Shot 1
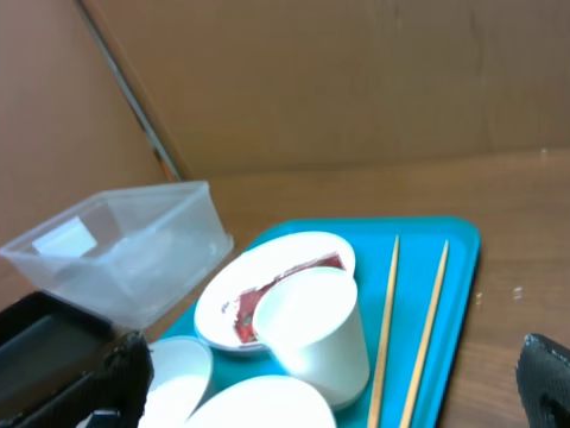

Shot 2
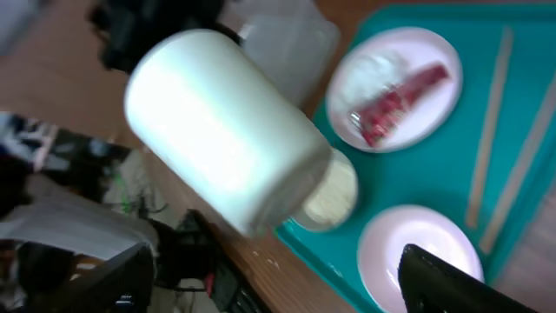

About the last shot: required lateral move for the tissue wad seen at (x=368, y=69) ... right
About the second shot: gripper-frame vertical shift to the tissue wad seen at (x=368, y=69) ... up by 12 mm
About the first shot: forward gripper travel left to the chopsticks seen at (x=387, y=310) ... 215 mm
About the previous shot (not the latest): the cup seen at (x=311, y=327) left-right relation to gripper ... left
